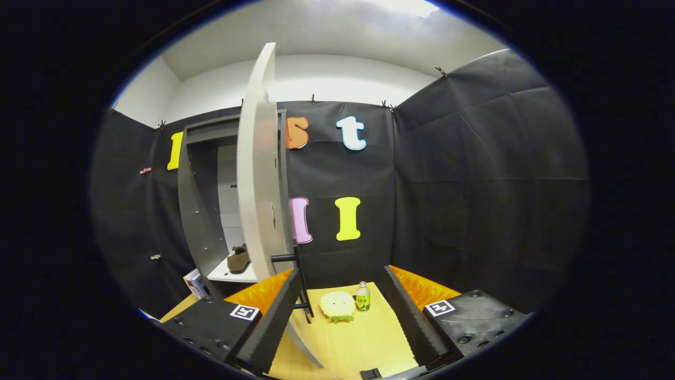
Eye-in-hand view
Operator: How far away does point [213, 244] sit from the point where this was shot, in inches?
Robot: 23.0 in.
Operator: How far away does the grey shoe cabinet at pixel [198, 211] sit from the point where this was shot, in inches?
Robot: 19.9 in.
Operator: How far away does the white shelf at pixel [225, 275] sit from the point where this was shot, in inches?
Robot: 18.5 in.
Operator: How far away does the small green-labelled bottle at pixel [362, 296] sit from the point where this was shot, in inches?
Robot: 24.5 in.
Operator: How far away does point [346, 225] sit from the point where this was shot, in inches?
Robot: 41.2 in.
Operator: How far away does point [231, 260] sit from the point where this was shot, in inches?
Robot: 19.8 in.
